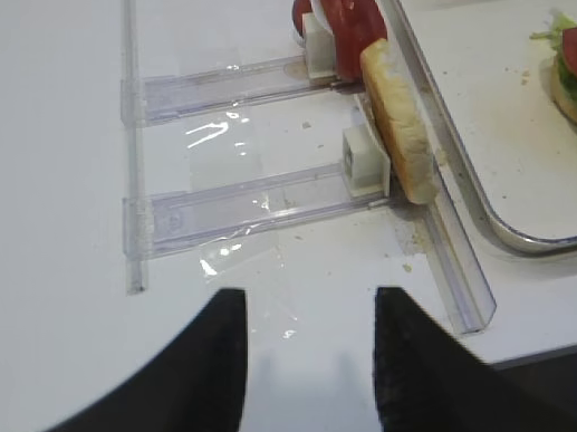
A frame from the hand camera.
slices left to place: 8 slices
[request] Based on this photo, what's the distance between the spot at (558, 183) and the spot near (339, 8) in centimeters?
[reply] 16.6
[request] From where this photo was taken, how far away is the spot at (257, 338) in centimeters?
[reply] 28.7
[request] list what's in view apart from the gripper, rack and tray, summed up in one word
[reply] Food
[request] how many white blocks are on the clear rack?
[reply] Two white blocks
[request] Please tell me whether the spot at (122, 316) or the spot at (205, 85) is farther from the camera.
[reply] spot at (205, 85)
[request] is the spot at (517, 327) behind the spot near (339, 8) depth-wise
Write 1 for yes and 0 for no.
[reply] 0
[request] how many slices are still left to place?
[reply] 8 slices
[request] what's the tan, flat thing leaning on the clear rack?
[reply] It looks like a slice of bread.
